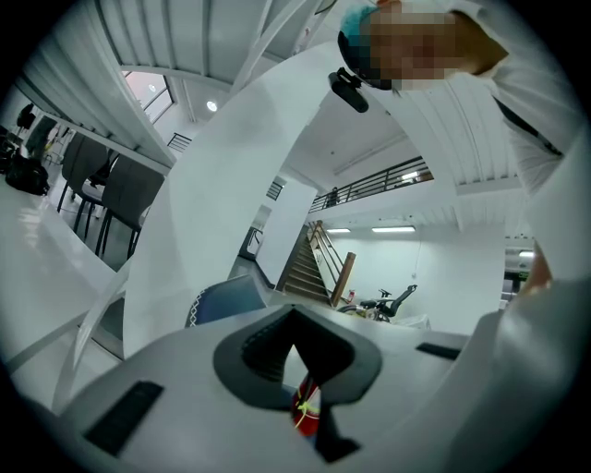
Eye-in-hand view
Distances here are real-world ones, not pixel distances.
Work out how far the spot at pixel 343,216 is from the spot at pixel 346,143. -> 2.78 meters
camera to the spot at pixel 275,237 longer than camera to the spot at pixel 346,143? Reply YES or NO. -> NO
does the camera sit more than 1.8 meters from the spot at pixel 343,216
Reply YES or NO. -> YES
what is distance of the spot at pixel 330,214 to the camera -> 4.40 meters
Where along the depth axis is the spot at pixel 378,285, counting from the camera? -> 3.11 meters
